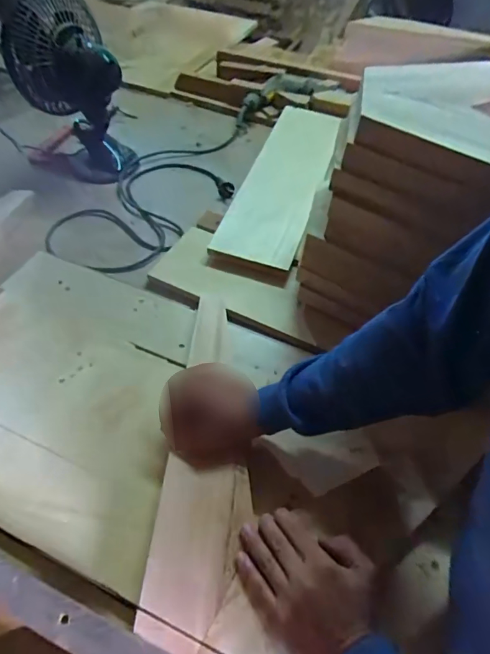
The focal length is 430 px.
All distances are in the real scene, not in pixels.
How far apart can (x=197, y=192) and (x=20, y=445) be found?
22.43 inches

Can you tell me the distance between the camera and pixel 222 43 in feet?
4.857

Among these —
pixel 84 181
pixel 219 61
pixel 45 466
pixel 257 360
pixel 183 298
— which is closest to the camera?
pixel 45 466

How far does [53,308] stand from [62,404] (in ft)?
0.542

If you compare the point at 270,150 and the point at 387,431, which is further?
the point at 270,150

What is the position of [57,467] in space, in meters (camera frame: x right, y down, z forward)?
(-0.229, 0.171, 0.540)

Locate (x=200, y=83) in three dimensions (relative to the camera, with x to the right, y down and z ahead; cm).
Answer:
(-11.3, -61.6, 108.4)

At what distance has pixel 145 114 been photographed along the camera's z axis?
3.442ft

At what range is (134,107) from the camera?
105.1 cm

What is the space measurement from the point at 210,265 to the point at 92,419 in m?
0.324

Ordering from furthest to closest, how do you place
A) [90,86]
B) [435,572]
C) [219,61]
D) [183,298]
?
1. [219,61]
2. [90,86]
3. [183,298]
4. [435,572]

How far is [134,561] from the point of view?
0.491m

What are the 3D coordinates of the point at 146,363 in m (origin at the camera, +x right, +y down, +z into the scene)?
(-0.143, 0.053, 0.632)

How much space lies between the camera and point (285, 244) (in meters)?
0.774

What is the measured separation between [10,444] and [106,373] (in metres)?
0.144

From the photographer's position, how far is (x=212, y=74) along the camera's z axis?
1.170 meters

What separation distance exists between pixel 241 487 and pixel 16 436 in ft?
0.973

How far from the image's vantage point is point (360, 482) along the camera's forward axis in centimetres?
51.7

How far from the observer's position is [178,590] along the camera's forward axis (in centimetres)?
44.4

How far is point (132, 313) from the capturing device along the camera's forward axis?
689 mm

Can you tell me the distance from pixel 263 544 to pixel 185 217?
1.926 ft

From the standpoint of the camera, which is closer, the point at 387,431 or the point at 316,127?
the point at 387,431

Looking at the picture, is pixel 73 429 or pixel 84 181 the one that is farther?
pixel 84 181
